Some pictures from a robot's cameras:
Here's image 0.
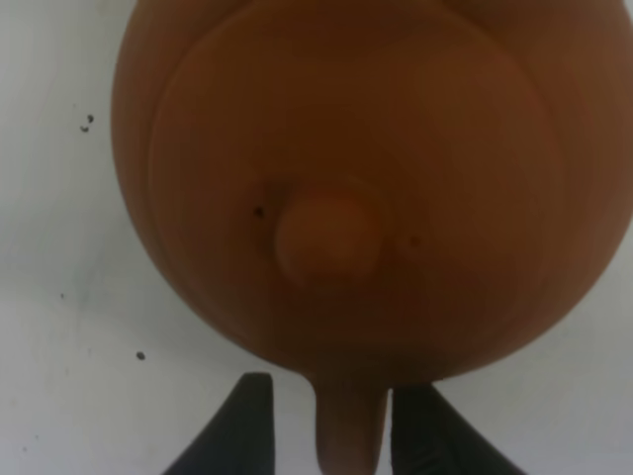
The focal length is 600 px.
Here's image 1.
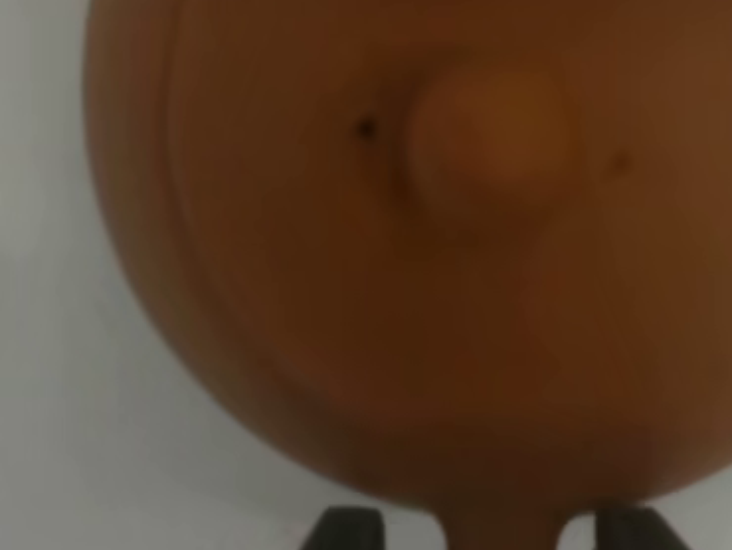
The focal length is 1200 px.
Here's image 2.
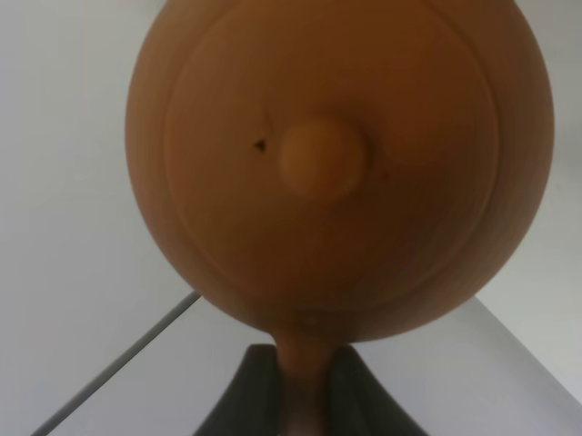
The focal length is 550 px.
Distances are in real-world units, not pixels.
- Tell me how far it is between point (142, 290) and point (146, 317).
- 0.013 metres.
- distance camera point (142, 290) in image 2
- 0.255 metres.
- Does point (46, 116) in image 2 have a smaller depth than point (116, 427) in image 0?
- No.
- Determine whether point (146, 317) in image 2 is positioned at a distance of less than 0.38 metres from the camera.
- Yes.
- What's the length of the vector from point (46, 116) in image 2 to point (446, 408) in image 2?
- 0.213 metres.
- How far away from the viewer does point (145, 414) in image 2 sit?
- 0.262 metres.
